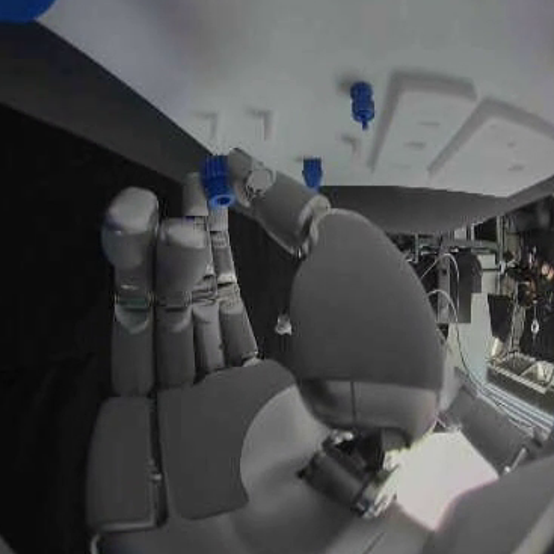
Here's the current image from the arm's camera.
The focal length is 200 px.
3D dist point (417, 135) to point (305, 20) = 108 mm
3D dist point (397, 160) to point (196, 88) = 177 mm
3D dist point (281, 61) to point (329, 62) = 26 mm
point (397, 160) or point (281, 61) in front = point (281, 61)
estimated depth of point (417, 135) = 116 mm
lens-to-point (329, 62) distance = 81 mm
